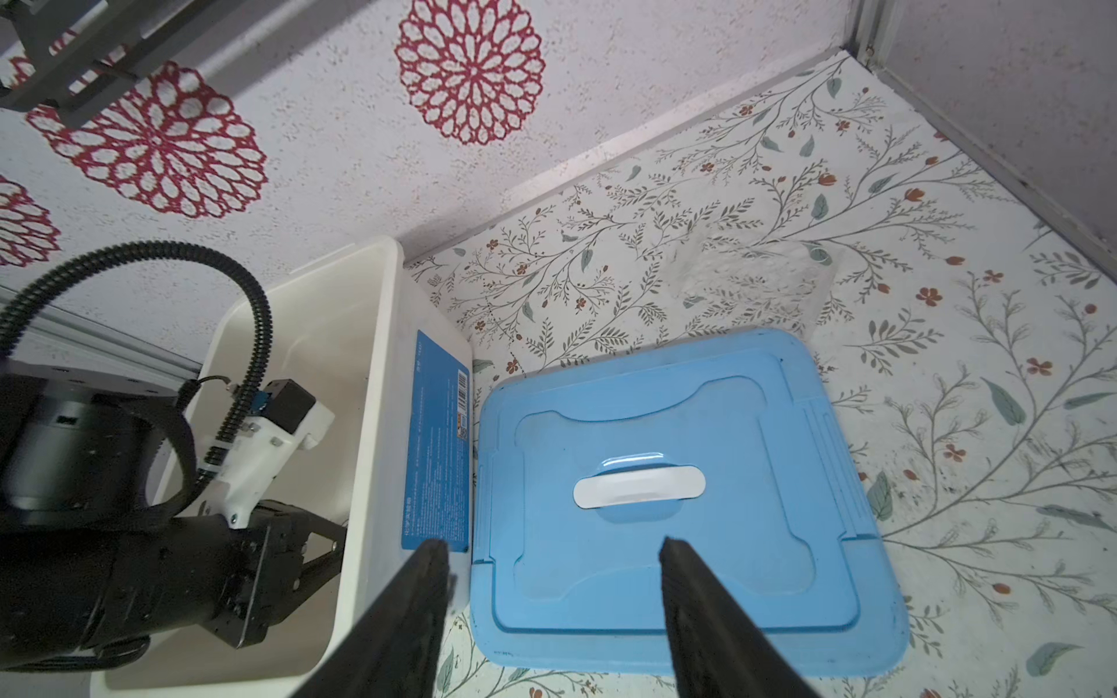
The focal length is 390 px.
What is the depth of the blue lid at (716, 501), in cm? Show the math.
True size: about 32.7 cm
Edges: (477, 498), (867, 504)
Size in pixels = sqrt((867 - 477)^2 + (504 - 498)^2) = 390 px
Distance from the camera = focal length * true size / size in pixels = 390 * 32.7 / 390 = 32.7 cm
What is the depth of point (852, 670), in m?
0.253
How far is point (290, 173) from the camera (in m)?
0.516
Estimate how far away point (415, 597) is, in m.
0.074
